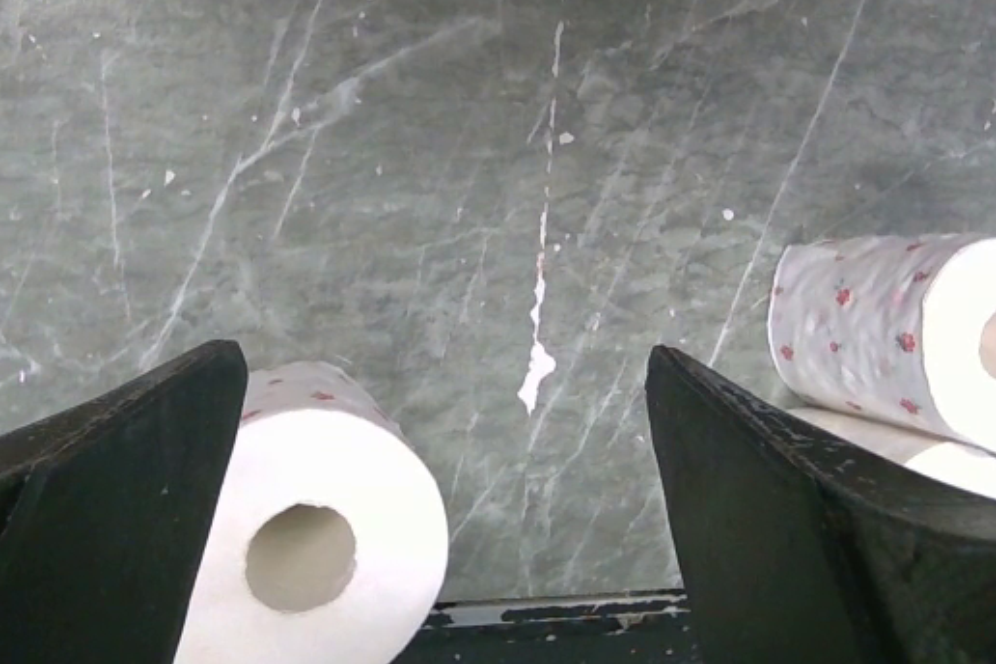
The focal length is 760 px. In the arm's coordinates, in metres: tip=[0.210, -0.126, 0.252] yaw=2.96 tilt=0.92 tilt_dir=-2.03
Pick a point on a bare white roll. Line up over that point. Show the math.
Bare white roll: pixel (966, 468)
Where the gripper would land: (323, 312)
Offset right in the image ~ 0.300 m
Offset up in the image ~ -0.079 m
Image right, in the arm's axes = (cos(yaw), sin(yaw)) = (cos(2.96), sin(2.96)) = (-0.984, 0.181)
Image up, in the arm's axes = (-sin(yaw), cos(yaw)) = (-0.181, -0.984)
Move = offset right * image right + offset up * image up = 0.300 * (-0.984, 0.181) + (-0.079) * (-0.181, -0.984) = (-0.281, 0.132) m
Goal = tip + move = (0.210, -0.126) + (-0.281, 0.132) = (-0.071, 0.006) m
Length of the move = sqrt((-0.281)**2 + 0.132**2) = 0.310 m
Lined up to begin with (within 0.02 m)? 0.310 >= 0.02, so no
